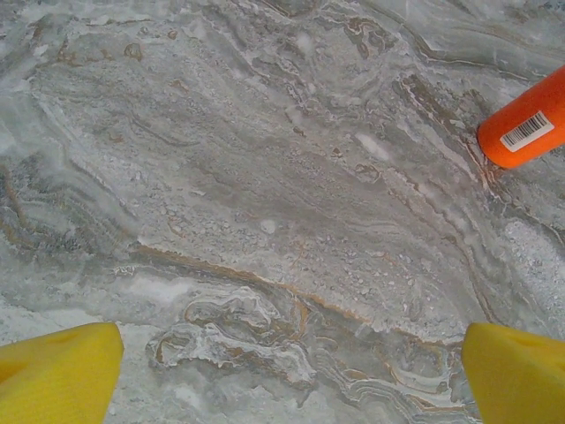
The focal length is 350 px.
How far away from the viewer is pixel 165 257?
22.2cm

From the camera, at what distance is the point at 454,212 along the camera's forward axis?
289mm

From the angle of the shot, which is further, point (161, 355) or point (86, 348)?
point (161, 355)

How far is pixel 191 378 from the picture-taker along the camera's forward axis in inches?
8.05

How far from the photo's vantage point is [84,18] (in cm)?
26.0

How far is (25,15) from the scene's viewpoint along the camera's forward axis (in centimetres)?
24.9

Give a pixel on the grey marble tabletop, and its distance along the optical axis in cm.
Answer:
(265, 176), 25.6 cm

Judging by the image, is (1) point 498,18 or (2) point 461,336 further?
(1) point 498,18

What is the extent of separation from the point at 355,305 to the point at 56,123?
0.239m

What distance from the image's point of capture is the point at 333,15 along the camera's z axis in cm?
32.4

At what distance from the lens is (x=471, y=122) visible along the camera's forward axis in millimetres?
326

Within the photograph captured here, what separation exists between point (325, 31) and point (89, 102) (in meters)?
0.209

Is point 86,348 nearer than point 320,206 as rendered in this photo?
Yes

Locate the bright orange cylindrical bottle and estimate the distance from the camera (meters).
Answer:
(525, 131), 0.275 meters

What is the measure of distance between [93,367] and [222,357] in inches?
5.57

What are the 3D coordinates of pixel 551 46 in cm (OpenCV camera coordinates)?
(30.4, -19.1, 39.5)

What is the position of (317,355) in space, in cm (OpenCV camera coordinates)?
(2.0, 9.4, 22.6)

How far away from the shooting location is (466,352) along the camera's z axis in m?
0.094

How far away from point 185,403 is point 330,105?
0.789 feet
